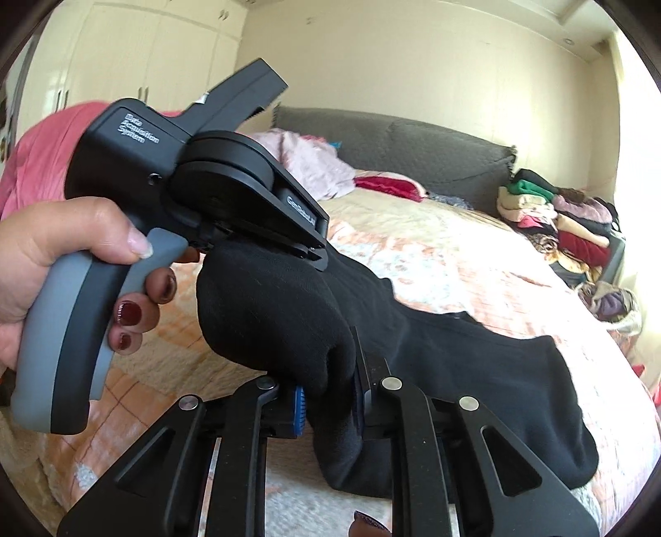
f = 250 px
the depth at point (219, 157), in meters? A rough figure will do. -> approximately 0.08 meters
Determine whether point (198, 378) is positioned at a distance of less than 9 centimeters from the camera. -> no
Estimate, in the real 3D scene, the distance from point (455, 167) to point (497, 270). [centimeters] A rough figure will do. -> approximately 151 centimeters
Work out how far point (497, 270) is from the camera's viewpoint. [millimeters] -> approximately 570 millimeters
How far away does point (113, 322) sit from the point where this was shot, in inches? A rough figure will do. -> approximately 3 inches
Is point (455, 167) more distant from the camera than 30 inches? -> yes
